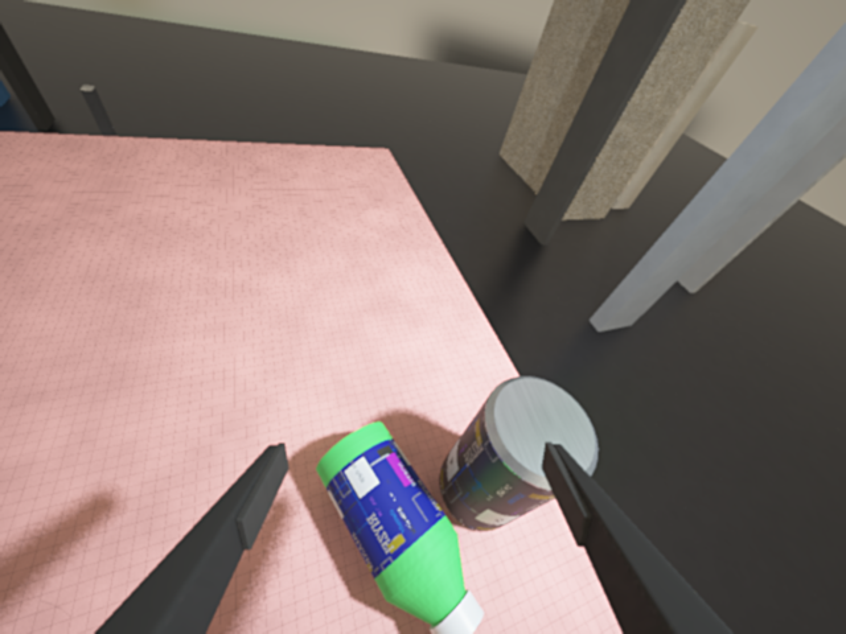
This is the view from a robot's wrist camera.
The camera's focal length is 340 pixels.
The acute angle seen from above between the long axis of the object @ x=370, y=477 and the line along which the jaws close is 53°.
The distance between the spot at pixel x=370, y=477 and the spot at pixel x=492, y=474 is 7.8 centimeters.
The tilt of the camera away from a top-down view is 42°.
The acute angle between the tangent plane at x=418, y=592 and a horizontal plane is 46°.
